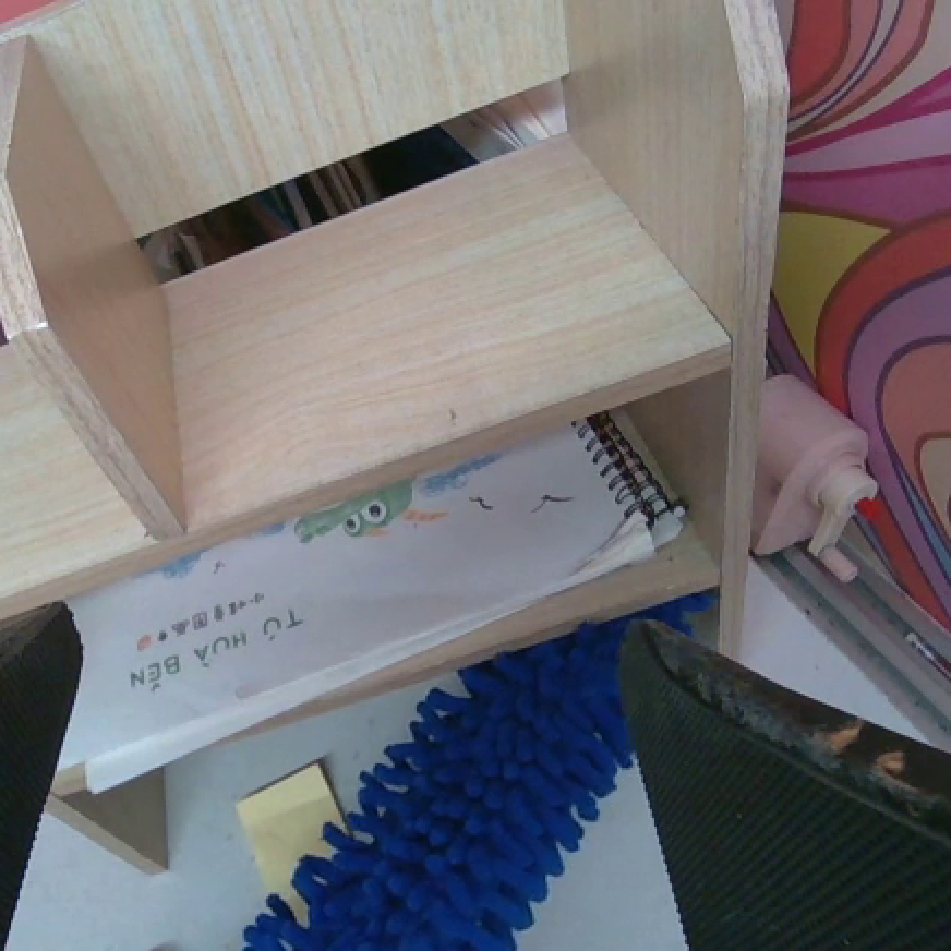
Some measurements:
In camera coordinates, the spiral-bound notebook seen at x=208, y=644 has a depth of 39 centimetres.
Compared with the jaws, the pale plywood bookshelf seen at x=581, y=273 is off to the right.
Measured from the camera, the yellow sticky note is 48 centimetres away.
